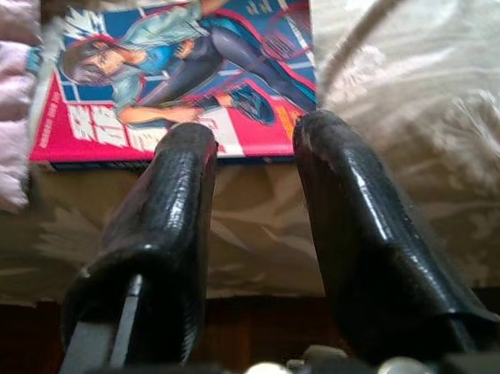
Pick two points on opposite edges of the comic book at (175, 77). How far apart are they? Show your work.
Physical size ≈ 20.4 cm
Edge pixels: (49, 86), (313, 69)
Size in the image = √((313 − 49)² + (86 − 69)²) = 265 px
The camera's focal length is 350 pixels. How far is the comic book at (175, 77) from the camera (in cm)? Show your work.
Depth = focal length × physical size ÷ size in the image = 350 × 20.4 ÷ 265 = 26.9 cm
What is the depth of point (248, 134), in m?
0.24
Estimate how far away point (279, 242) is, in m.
0.26
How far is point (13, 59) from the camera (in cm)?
27.6
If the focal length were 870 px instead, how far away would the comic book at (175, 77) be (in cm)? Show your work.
Depth = focal length × physical size ÷ size in the image = 870 × 20.4 ÷ 265 = 67.0 cm
